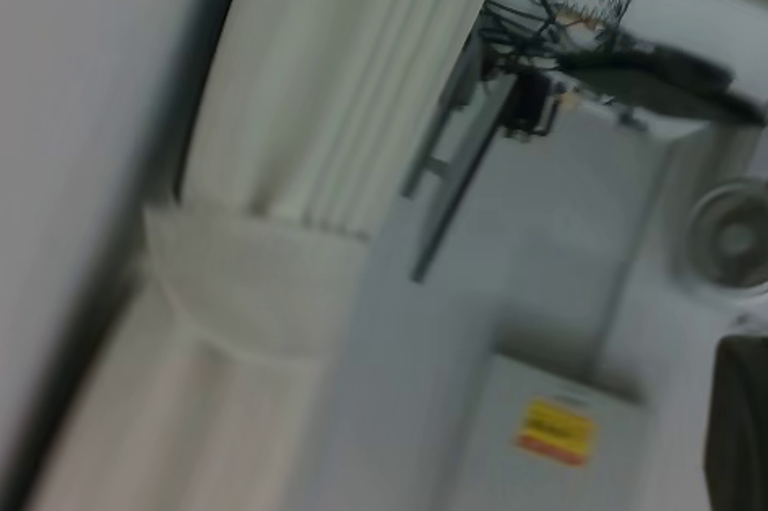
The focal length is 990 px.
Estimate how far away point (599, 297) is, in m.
2.65
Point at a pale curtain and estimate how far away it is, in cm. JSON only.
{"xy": [369, 67], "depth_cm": 79.5}
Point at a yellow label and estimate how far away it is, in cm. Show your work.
Position in the image: (556, 432)
Endpoints: (523, 420), (592, 441)
Size in pixels = √((592 - 523)² + (441 - 420)²) = 72 px
Physical size ≈ 18.9 cm
Depth = focal length × physical size / size in pixels = 990 × 18.9 / 72 = 259.9 cm
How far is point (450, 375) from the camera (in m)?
2.68
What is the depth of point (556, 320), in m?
2.66
